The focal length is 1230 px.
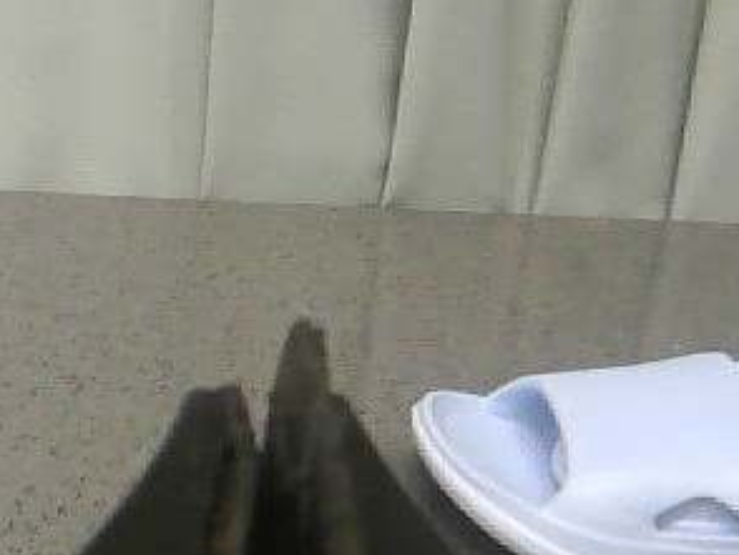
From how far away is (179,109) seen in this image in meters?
0.742

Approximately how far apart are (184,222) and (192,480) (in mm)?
637

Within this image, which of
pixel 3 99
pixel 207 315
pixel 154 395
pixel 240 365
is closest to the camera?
pixel 154 395

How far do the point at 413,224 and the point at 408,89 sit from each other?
0.084 meters

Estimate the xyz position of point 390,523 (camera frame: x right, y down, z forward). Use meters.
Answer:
(0.002, 0.019, 0.096)

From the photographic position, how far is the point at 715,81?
0.806 meters

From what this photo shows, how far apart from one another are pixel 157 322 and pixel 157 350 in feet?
0.103

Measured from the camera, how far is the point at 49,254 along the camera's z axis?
0.657 m

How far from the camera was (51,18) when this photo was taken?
71.2 cm

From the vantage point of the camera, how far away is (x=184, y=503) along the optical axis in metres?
0.097

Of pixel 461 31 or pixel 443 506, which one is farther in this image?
pixel 461 31

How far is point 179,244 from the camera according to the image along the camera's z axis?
69.4cm

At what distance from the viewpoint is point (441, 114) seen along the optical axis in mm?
766

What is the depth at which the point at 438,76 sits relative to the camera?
29.69 inches

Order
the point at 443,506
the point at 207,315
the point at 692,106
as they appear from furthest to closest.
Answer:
the point at 692,106 → the point at 207,315 → the point at 443,506

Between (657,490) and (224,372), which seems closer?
(657,490)

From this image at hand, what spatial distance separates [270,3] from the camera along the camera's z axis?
0.722 metres

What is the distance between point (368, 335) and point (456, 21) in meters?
0.232

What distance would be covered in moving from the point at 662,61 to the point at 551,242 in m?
0.144

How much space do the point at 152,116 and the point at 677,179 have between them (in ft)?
1.145

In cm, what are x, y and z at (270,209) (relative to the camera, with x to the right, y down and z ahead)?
(-6.2, -4.2, 76.5)

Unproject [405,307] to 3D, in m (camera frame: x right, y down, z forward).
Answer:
(0.019, 0.016, 0.648)

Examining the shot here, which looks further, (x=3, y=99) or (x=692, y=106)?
(x=692, y=106)
